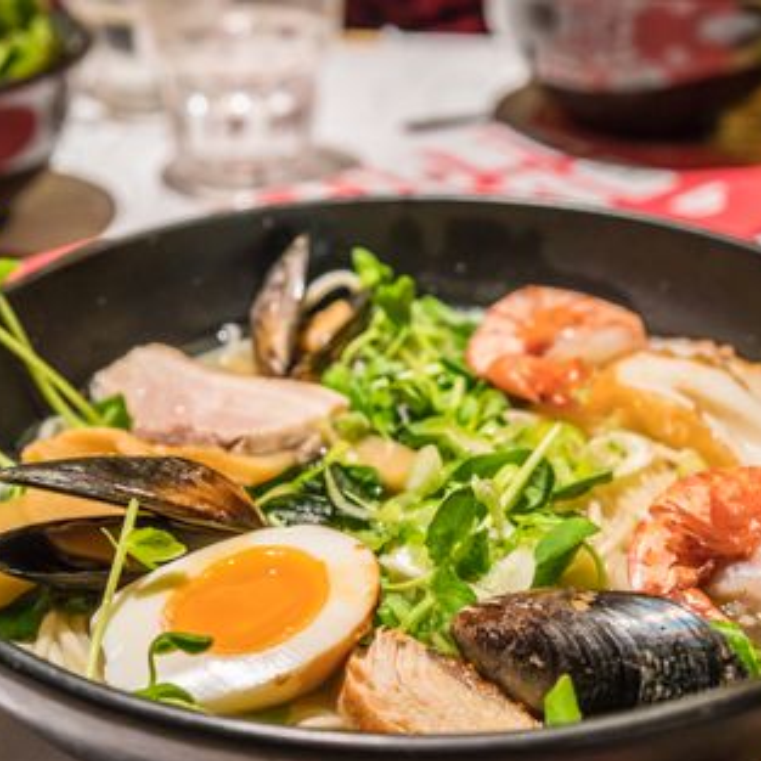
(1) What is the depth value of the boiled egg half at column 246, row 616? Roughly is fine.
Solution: Approx. 36 cm
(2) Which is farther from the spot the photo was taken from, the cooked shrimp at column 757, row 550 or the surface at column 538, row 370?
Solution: The surface at column 538, row 370
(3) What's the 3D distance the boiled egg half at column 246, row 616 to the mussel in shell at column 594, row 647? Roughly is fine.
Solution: Approx. 7 cm
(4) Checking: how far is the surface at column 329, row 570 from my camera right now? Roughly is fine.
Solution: Approx. 37 cm
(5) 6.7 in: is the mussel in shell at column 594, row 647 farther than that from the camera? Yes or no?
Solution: Yes
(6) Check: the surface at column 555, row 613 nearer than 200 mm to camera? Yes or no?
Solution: No
